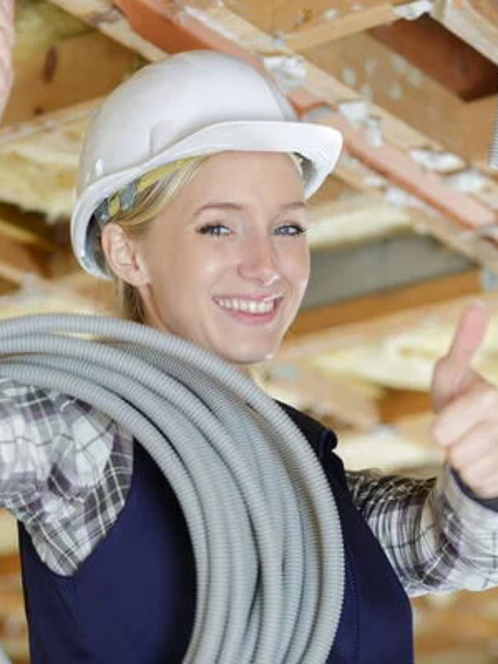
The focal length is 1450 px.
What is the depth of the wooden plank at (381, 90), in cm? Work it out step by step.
Endpoints: (306, 52), (464, 153)
True size ≈ 38.6 cm
Size in pixels = √((464 - 306)² + (153 - 52)²) = 188 px
Depth = focal length · true size / size in pixels = 1450 · 38.6 / 188 = 297.7 cm
